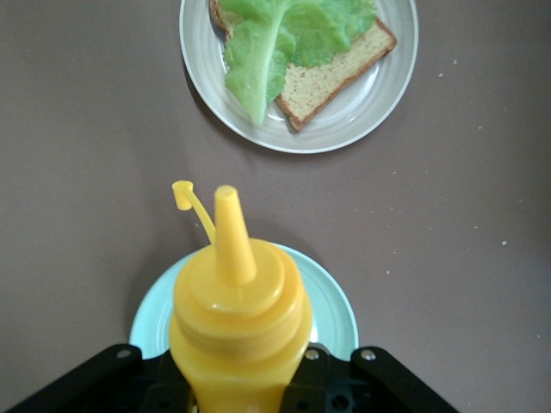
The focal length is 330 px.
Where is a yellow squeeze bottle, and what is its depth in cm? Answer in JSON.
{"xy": [242, 318], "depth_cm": 9.0}
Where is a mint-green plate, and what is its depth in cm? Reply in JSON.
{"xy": [333, 326], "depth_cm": 30.9}
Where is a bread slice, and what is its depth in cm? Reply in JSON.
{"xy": [311, 86], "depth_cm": 28.3}
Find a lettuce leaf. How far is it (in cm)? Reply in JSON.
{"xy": [280, 33], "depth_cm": 25.3}
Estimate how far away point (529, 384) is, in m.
0.353
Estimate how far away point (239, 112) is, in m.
0.283
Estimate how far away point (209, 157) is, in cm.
30.1
